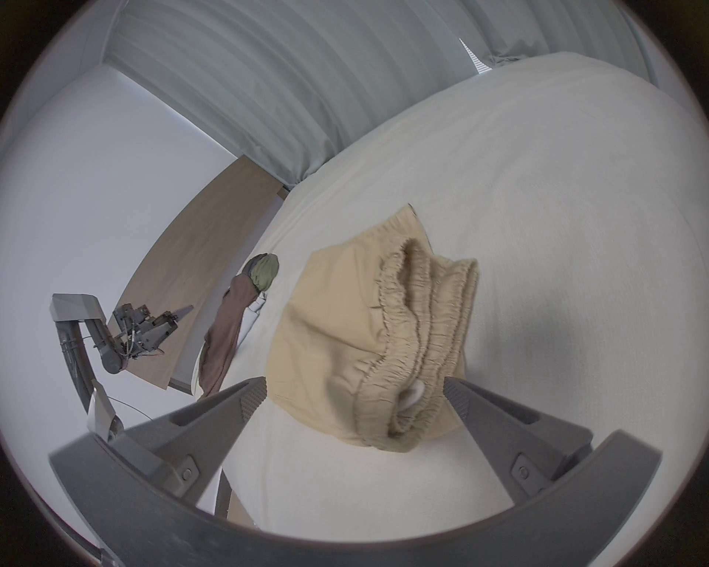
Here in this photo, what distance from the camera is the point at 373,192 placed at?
382mm

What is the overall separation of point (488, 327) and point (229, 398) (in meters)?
0.165

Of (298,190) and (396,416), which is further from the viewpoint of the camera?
(298,190)

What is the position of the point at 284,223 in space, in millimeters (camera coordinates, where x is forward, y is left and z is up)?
(794, 304, 267)

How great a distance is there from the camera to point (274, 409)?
0.237m

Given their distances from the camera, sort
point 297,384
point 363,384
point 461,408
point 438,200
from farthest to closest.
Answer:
point 438,200, point 297,384, point 363,384, point 461,408

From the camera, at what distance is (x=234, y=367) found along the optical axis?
410 mm

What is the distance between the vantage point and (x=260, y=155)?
113.3cm

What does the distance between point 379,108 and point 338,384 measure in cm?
123.8

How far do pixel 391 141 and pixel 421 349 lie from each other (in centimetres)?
64.4

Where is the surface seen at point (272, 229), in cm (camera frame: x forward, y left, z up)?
(94.4, 43.0, 29.1)

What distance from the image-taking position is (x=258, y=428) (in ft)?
0.772

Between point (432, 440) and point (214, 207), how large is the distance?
134.3 cm

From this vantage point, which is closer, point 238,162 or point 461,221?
point 461,221

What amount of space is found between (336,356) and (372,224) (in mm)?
231

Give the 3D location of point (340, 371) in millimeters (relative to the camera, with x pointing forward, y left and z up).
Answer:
(143, 11, -69)

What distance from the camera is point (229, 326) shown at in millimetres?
485

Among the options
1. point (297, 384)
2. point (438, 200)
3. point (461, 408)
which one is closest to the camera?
point (461, 408)

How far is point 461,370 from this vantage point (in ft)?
0.403

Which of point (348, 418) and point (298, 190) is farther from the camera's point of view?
point (298, 190)

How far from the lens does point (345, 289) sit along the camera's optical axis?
0.227 metres

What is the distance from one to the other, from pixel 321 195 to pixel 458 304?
2.136 feet

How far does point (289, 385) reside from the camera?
0.184m
